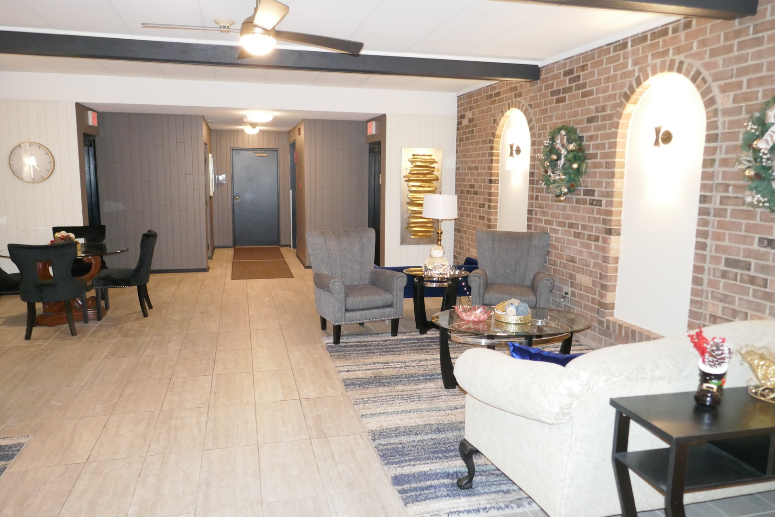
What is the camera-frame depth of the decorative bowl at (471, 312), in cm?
425.8
